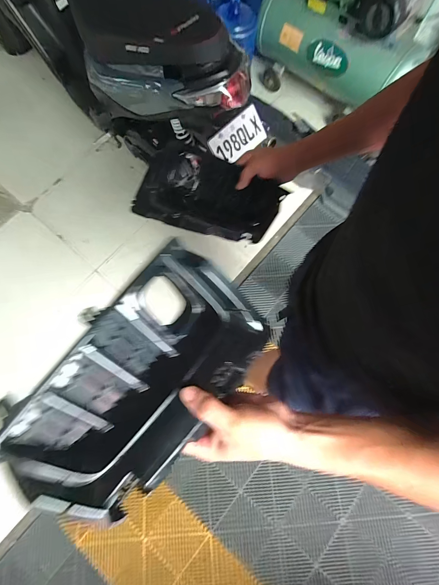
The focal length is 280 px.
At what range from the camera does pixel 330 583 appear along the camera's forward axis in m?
1.130

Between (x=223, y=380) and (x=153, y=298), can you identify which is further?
(x=153, y=298)

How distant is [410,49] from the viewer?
1.318 meters

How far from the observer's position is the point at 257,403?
1.027ft

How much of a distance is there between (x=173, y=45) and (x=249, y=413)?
0.952 metres

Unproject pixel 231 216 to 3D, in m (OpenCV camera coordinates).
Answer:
(0.023, -0.150, 0.540)

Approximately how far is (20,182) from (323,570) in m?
2.464

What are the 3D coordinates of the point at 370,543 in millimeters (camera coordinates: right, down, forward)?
(622, 1033, 1160)

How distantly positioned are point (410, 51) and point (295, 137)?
0.614m

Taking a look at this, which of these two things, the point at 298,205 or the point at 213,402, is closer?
the point at 213,402

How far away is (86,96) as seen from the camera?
1.511 meters

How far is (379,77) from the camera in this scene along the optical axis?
1380 mm

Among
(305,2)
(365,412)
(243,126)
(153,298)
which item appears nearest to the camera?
(153,298)

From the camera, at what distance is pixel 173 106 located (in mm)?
873

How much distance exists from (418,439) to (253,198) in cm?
44.9

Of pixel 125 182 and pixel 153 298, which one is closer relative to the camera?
pixel 153 298

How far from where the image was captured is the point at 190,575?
1116mm

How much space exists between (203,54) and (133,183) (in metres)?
1.129

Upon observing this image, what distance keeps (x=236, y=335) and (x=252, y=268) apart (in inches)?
45.73

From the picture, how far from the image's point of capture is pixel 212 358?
1.037ft

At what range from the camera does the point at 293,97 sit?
1.709 meters

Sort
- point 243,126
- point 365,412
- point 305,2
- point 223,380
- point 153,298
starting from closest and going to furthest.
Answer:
point 223,380 → point 153,298 → point 365,412 → point 243,126 → point 305,2

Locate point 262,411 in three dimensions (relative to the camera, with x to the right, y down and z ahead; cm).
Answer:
(4.5, 12.5, 29.2)
